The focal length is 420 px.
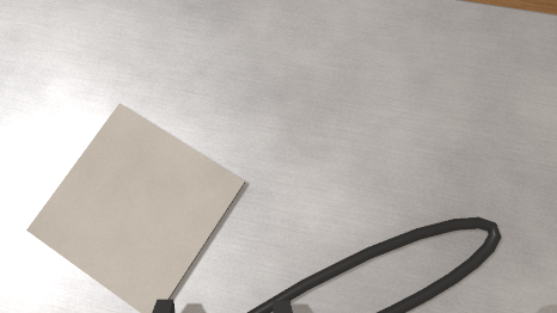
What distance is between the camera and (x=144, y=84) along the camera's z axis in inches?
7.00

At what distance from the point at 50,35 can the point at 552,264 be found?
0.22 m

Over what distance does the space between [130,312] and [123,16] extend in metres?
0.12

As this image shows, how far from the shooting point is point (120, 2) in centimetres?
18.7

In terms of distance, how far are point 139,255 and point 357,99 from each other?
106 millimetres

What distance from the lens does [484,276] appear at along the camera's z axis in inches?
6.29

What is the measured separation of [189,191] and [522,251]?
12.7 cm

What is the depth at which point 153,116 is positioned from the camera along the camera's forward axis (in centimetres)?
17.4

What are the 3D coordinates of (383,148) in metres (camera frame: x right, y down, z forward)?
(0.041, -0.003, 0.171)

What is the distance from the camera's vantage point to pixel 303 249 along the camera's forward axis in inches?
6.37

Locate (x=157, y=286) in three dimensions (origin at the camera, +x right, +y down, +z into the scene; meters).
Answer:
(-0.045, 0.049, 0.155)

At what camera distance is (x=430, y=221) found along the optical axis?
165 mm

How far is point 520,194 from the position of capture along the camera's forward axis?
0.549 feet

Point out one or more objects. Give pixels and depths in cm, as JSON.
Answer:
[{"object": "tile", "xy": [136, 209], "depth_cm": 16.2}]

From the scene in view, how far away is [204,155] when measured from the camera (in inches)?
6.71
